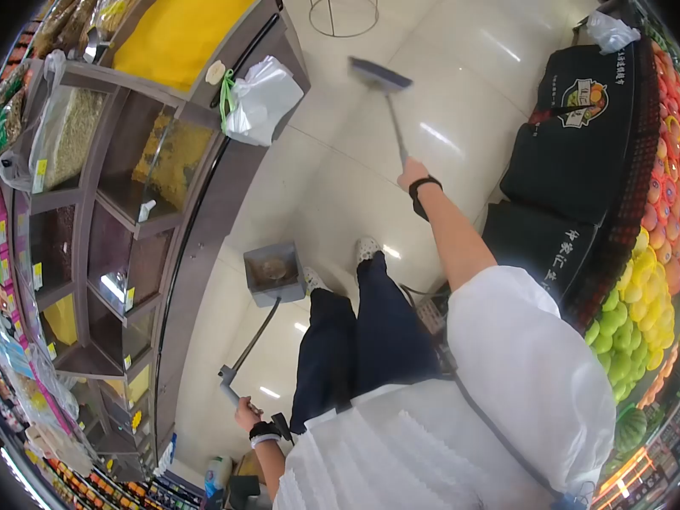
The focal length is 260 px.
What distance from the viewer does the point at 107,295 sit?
0.59 meters

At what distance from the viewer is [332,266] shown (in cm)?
132.2

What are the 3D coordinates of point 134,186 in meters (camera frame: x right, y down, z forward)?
(-0.758, -0.261, 0.720)

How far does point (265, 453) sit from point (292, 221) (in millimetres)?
1034

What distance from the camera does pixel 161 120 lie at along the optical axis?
2.188ft

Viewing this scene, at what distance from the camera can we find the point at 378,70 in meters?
1.08

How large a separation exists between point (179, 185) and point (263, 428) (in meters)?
0.76

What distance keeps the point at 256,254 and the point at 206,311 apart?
20.40 inches

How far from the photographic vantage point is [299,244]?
1.28 metres

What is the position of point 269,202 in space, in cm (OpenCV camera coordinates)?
(-34.3, -25.6, 122.6)

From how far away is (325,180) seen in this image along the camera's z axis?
1252 mm

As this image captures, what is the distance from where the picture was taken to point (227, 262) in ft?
4.12

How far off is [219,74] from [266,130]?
0.28m

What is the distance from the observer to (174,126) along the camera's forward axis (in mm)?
677

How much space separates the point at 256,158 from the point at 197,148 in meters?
0.47

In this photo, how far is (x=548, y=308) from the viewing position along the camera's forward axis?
0.23 meters

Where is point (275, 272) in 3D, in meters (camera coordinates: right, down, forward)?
(-0.308, 0.082, 1.223)
